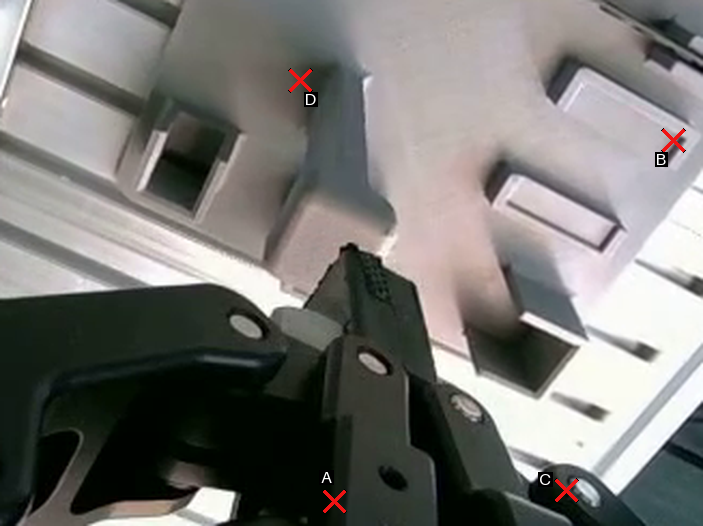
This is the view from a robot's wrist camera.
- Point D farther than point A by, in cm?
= 26.2
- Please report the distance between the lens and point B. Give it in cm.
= 35.2
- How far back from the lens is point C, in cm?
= 11.8
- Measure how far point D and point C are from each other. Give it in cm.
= 25.9
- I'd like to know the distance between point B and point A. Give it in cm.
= 30.5
